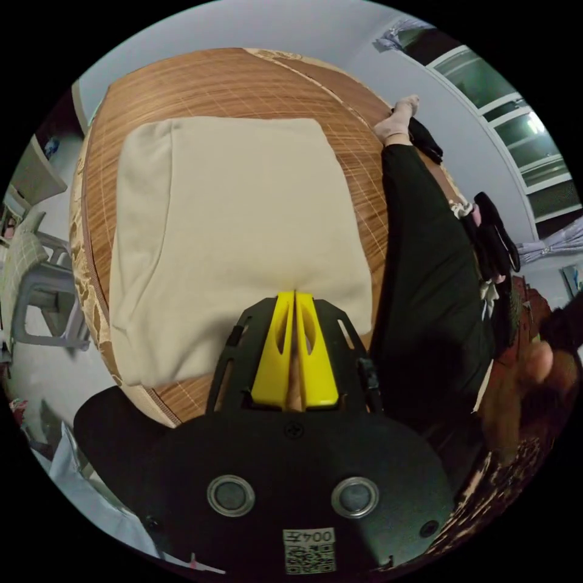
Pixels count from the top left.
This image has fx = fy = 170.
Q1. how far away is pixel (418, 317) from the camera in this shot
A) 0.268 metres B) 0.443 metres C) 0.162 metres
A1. A

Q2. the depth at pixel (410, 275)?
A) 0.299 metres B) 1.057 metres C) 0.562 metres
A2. A

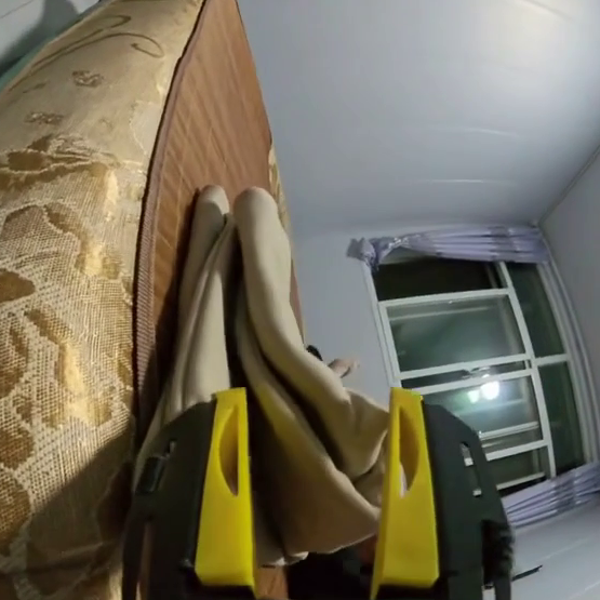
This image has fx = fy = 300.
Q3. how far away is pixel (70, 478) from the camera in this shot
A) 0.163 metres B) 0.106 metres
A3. B

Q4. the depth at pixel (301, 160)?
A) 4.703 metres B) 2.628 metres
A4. B

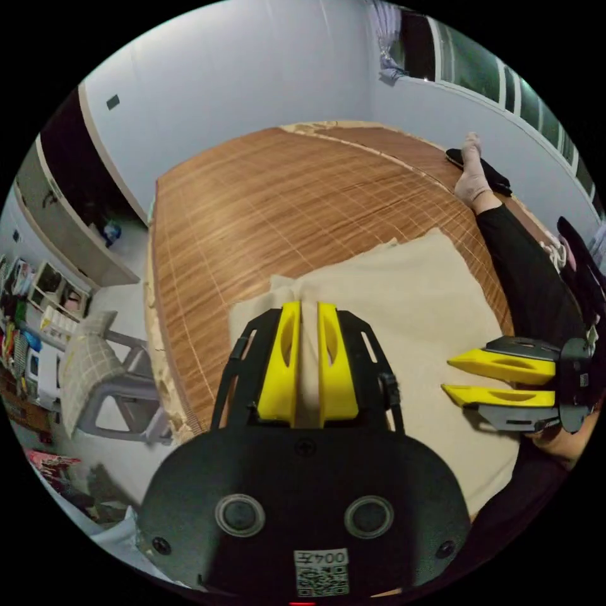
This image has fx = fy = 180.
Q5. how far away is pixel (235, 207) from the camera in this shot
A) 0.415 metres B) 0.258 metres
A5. A

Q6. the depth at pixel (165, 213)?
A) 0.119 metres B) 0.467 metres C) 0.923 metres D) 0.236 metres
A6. B

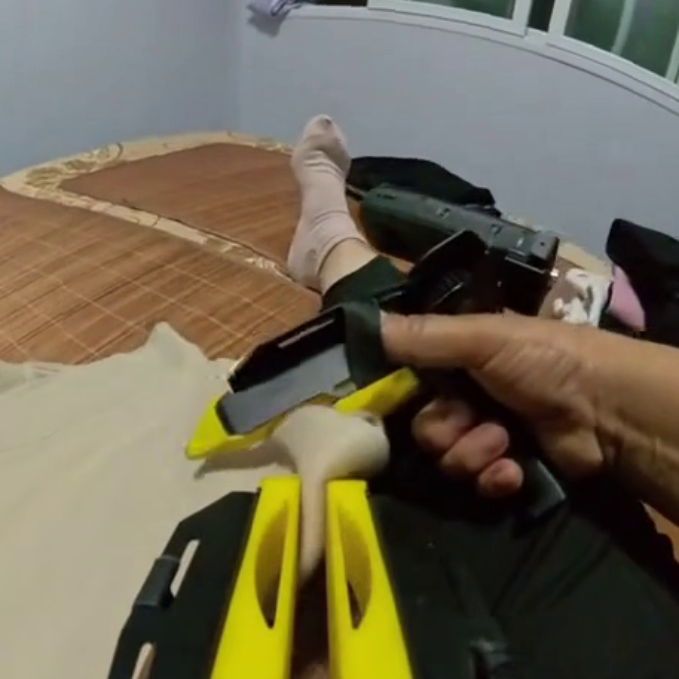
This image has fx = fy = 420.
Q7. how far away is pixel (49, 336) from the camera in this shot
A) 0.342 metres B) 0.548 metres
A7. B

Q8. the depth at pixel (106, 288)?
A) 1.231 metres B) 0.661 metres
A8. B

